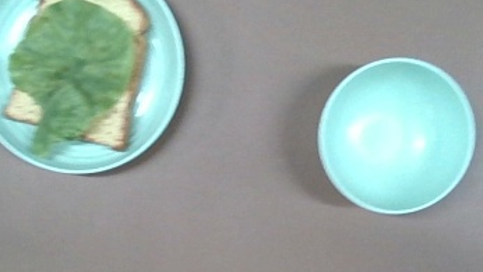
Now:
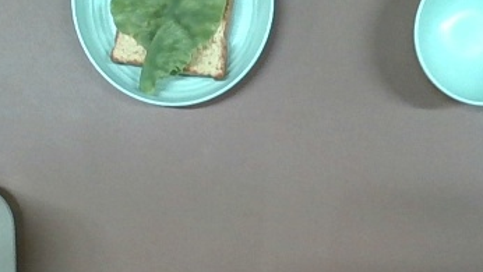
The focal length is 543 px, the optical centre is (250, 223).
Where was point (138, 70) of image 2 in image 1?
[34, 129]
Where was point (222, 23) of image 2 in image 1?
[127, 93]
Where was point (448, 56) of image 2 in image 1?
[357, 156]
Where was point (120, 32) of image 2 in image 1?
[17, 89]
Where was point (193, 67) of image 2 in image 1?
[90, 135]
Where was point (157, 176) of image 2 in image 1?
[42, 243]
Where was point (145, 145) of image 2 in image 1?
[33, 209]
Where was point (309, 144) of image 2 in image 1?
[207, 228]
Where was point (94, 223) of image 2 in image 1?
out of view
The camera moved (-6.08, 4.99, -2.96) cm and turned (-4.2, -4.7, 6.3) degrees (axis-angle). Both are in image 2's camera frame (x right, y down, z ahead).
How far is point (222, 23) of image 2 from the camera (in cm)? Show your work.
Same point in image 1: (127, 93)
Lens distortion: small
Without the rotation = (127, 93) rotated by (4.2, 4.7, -6.3) degrees = (155, 65)
Parallax in x = 155 - 222 = -67 px
Pixels from centre = 155 - 250 = -95 px
Depth = (focal length * move right - pixels from centre * move ahead) / parallax = (543 * (-6.08) - (-95) * (-2.96)) / (-67) = (-3301.44 - 281.2) / (-67) = -3582.64 / (-67) = 53.5 cm
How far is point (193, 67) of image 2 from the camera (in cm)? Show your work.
Same point in image 1: (90, 135)
Lens distortion: small
Without the rotation = (90, 135) rotated by (4.2, 4.7, -6.3) degrees = (125, 112)
Parallax in x = 125 - 193 = -68 px
Pixels from centre = 125 - 250 = -125 px
Depth = (focal length * move right - pixels from centre * move ahead) / parallax = (543 * (-6.08) - (-125) * (-2.96)) / (-68) = (-3301.44 - 370) / (-68) = -3671.44 / (-68) = 54.0 cm
